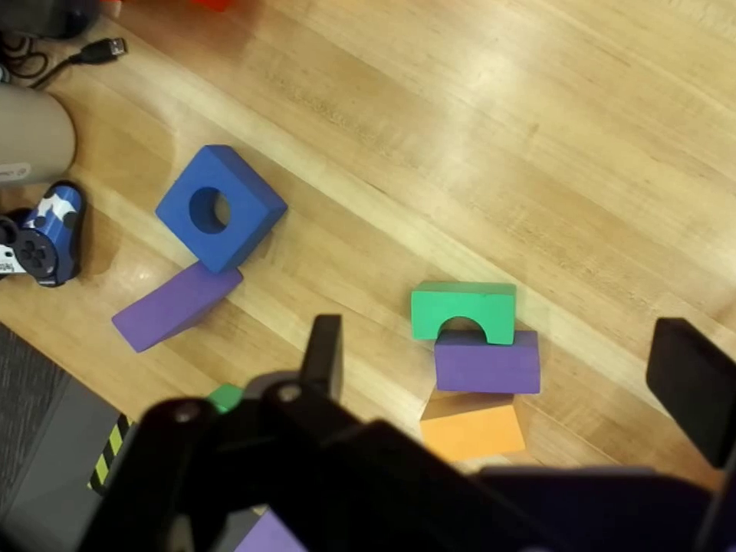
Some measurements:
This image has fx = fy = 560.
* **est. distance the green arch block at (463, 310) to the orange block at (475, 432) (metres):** 0.098
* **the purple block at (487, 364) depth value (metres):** 0.419
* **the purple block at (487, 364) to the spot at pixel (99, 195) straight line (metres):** 0.386
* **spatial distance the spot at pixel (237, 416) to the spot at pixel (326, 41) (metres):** 0.393
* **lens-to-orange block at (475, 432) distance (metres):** 0.436
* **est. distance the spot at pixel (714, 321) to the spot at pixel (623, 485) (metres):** 0.373
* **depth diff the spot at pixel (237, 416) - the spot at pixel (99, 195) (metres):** -0.422
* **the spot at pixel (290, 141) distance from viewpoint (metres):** 0.472
